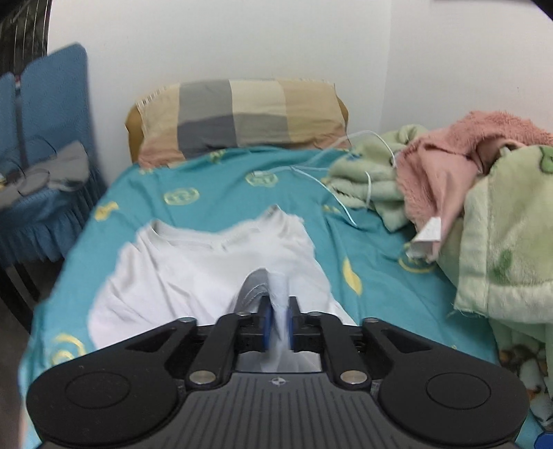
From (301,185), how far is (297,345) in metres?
0.49

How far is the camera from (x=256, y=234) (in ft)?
1.19

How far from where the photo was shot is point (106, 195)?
1.749 ft

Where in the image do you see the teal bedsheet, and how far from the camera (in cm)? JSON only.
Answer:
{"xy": [221, 180], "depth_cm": 56.0}

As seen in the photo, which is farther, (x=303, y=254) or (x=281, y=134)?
(x=281, y=134)

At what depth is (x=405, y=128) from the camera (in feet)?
1.99

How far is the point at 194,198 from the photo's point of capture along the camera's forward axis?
49.6 centimetres

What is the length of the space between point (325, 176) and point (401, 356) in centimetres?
60.1

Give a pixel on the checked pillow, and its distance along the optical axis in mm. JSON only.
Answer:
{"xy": [238, 117], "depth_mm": 702}

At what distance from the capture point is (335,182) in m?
0.59

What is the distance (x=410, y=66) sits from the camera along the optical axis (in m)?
0.81

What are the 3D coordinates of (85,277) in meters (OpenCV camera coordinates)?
(-0.293, 0.053, 0.308)

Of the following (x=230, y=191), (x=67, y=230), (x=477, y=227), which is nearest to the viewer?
(x=477, y=227)

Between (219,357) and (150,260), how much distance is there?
0.28m

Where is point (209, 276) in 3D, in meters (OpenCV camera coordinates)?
(-0.081, 0.040, 0.291)

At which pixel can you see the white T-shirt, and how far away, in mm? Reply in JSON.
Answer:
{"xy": [194, 276], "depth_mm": 290}

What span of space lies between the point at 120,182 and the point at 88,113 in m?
0.54

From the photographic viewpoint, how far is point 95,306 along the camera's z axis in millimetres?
246

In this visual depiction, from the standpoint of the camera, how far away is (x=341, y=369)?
64mm

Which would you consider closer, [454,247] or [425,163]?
[454,247]
